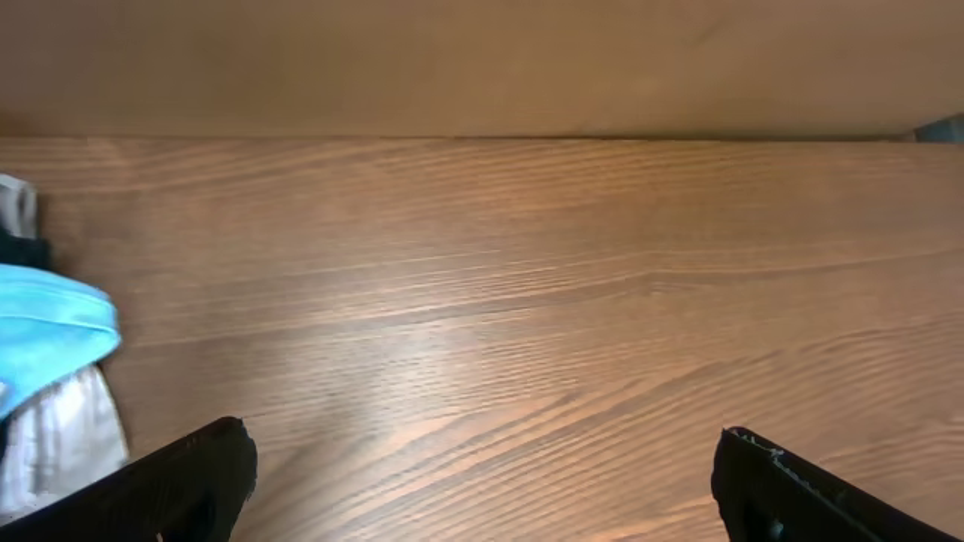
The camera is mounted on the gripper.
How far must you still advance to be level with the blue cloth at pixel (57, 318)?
15.4cm from the fingertips.

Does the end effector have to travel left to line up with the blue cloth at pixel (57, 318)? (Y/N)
Y.

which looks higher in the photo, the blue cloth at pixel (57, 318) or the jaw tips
The blue cloth at pixel (57, 318) is higher in the photo.

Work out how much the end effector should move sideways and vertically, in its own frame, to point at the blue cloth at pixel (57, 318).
You'd move 23.2cm to the left and 6.7cm down.

